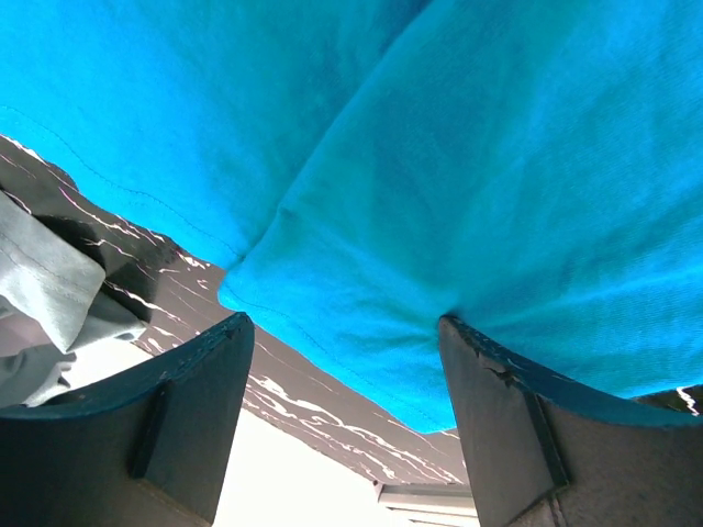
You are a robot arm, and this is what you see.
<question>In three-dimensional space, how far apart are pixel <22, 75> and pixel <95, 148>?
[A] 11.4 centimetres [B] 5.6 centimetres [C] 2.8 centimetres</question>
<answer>[C]</answer>
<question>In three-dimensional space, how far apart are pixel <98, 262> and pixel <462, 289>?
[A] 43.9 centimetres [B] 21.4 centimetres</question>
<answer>[B]</answer>
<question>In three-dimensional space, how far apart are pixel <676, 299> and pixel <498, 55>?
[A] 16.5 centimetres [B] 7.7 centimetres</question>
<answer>[B]</answer>
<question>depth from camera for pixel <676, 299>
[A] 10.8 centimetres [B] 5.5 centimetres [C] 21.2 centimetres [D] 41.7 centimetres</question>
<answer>[A]</answer>
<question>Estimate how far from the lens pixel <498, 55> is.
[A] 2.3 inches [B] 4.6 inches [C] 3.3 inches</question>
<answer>[C]</answer>
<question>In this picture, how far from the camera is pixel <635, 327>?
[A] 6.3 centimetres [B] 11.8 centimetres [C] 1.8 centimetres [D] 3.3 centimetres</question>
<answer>[B]</answer>
